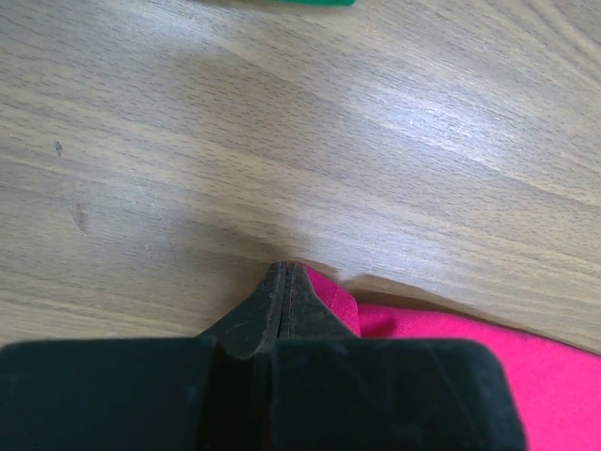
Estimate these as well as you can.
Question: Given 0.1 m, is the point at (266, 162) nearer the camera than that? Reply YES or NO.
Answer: NO

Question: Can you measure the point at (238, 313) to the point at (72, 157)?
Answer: Straight line: 87 mm.

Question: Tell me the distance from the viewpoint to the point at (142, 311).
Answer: Its depth is about 155 mm.

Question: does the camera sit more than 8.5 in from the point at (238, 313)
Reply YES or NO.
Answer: NO

